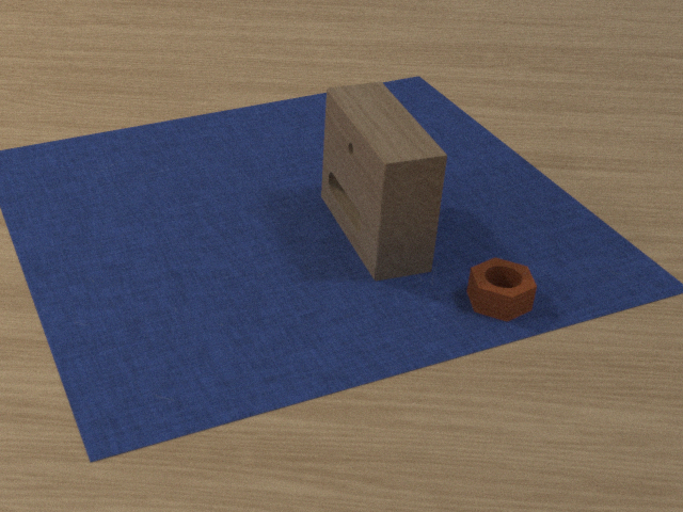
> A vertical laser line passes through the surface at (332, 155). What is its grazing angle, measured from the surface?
0°.
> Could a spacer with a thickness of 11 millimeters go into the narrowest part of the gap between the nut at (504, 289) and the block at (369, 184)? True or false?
True.
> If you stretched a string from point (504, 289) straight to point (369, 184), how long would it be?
74 millimeters.
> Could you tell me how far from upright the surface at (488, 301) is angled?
0°.
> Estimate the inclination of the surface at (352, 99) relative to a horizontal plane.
0°.
